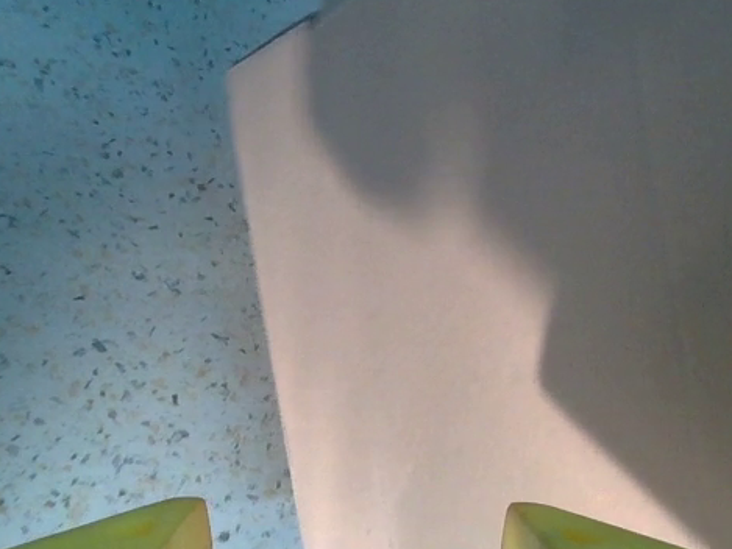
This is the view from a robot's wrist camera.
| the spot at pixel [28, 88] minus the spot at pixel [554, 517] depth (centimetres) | 11 |
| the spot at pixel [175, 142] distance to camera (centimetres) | 22 |
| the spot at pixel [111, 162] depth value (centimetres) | 20 |
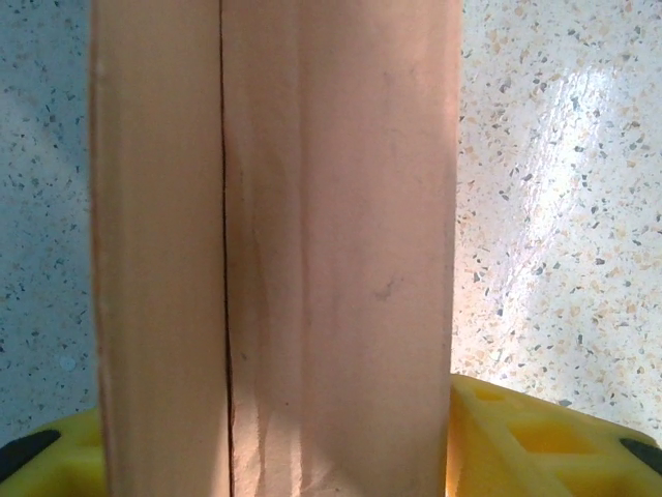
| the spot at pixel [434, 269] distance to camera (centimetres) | 7 |
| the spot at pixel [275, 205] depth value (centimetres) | 7 |
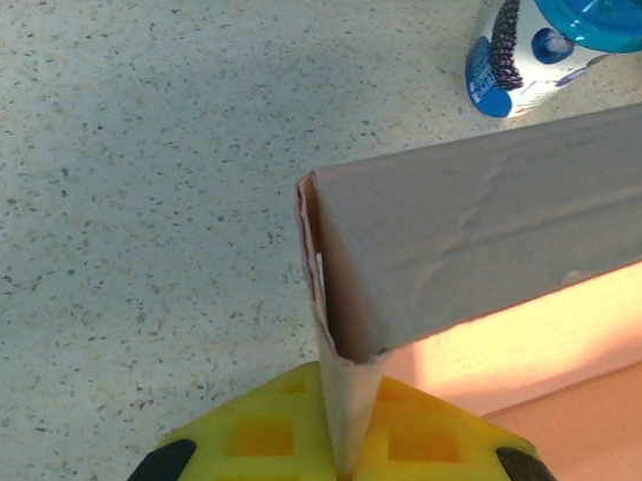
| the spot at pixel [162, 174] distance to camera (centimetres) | 24 |
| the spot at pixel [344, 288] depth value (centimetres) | 6 |
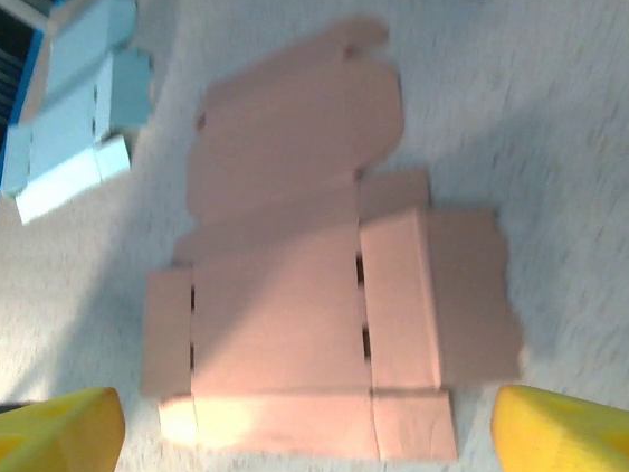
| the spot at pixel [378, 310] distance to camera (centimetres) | 27 |
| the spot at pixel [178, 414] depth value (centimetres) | 34 |
